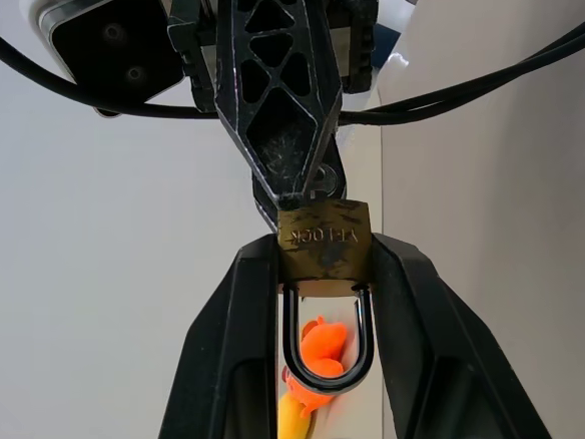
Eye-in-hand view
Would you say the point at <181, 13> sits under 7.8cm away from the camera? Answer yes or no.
No

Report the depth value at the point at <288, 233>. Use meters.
0.097

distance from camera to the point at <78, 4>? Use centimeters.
14.2

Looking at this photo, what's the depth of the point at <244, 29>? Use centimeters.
9.7

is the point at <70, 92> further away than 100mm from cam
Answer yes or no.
Yes

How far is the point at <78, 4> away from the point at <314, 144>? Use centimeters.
11.2

